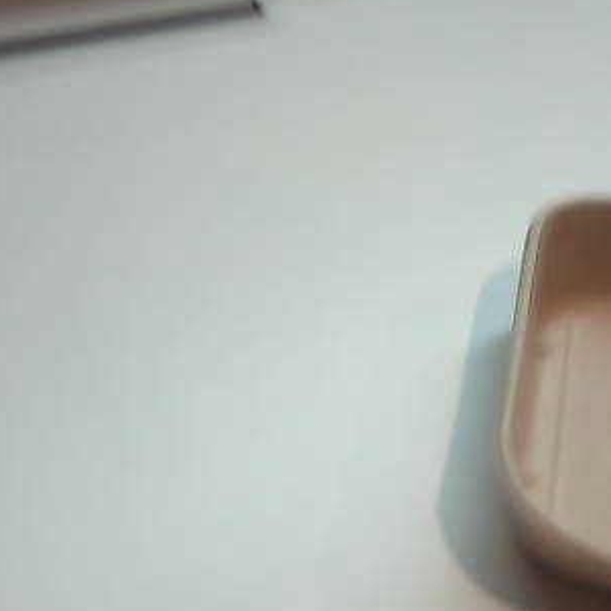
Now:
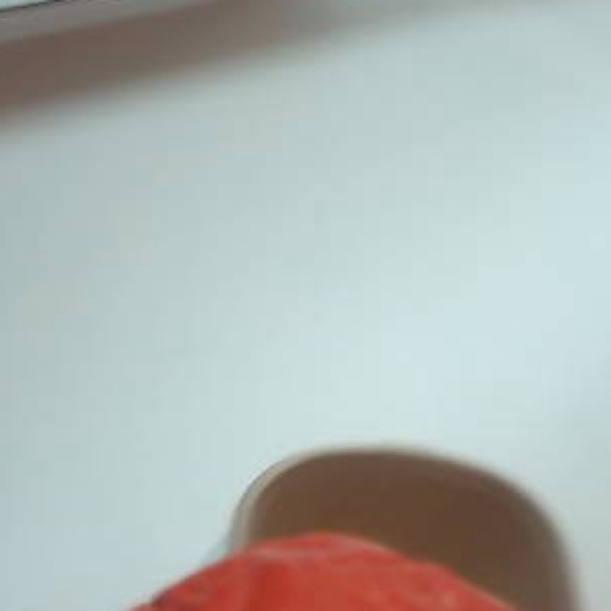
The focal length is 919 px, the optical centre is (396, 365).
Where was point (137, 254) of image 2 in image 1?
[441, 73]
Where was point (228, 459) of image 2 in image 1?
[506, 221]
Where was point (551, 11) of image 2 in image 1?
out of view
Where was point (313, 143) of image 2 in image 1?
[588, 5]
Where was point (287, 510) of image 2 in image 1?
[560, 237]
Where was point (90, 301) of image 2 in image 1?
[405, 101]
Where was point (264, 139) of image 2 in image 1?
out of view
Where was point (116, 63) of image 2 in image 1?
out of view
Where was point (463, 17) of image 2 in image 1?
out of view
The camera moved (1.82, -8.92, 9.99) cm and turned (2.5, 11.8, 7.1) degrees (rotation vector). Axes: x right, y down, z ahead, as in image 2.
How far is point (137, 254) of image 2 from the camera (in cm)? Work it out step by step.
Match in image 1: (441, 73)
Lens distortion: small
Corrected for the turn = (441, 73) rotated by (-2.5, -11.8, -7.1) degrees = (217, 121)
Disparity in y = 121 - 254 = -133 px
Pixels from centre = 121 - 365 = -244 px
Depth = (focal length × move down - pixels from centre × move ahead) / disparity = (919 × (-8.92) - (-244) × 9.99) / (-133) = (-8197.48 - (-2437.56)) / (-133) = -5759.92 / (-133) = 43.3 cm
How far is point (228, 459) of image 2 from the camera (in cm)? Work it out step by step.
Match in image 1: (506, 221)
Lens distortion: small
Corrected for the turn = (506, 221) rotated by (-2.5, -11.8, -7.1) degrees = (300, 261)
Disparity in y = 261 - 459 = -198 px
Pixels from centre = 261 - 365 = -104 px
Depth = (focal length × move down - pixels from centre × move ahead) / disparity = (919 × (-8.92) - (-104) × 9.99) / (-198) = (-8197.48 - (-1038.96)) / (-198) = -7158.52 / (-198) = 36.2 cm
